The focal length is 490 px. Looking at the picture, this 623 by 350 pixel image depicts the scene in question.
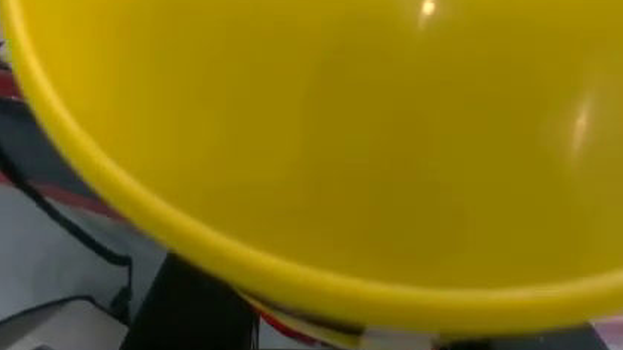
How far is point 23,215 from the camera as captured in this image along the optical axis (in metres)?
1.092

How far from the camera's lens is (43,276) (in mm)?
1056

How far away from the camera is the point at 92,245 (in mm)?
1070

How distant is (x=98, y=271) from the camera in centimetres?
105.9

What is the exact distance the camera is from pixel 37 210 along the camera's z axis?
3.597ft
